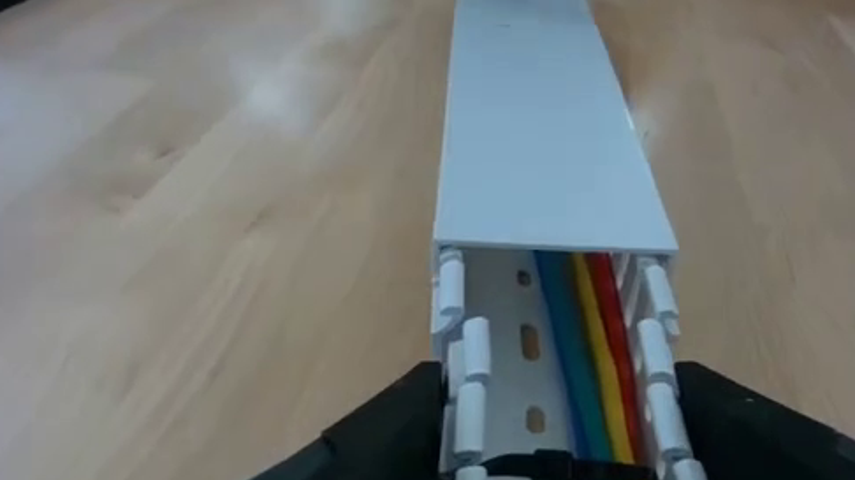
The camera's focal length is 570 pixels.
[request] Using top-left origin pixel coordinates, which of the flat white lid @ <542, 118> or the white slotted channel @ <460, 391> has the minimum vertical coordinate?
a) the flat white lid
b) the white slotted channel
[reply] a
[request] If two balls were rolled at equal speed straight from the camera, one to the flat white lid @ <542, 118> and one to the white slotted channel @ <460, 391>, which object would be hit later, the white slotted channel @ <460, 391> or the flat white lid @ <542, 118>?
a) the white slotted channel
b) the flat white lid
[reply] b
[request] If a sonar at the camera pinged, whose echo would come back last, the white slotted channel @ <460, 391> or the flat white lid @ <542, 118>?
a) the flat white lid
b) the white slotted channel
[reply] a
